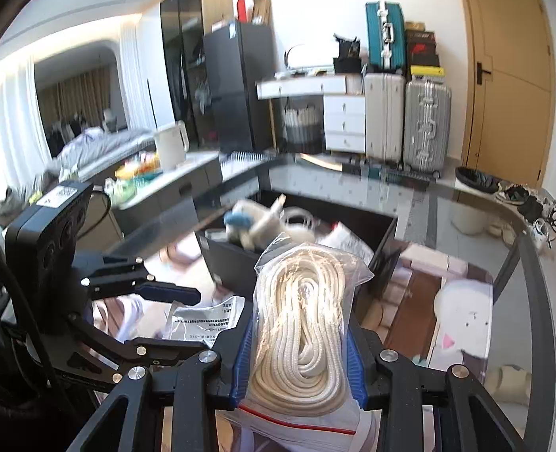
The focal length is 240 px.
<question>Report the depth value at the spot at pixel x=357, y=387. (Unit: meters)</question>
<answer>about 0.066 meters</answer>
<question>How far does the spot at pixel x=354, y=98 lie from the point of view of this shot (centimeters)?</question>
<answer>about 164.6 centimeters</answer>
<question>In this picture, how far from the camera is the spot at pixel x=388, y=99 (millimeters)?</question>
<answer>about 1486 millimeters</answer>
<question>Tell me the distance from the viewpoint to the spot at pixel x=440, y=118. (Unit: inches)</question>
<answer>about 51.8 inches</answer>
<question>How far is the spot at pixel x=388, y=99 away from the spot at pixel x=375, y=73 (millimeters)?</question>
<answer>about 235 millimeters</answer>
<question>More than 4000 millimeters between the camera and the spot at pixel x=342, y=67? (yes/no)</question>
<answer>no</answer>
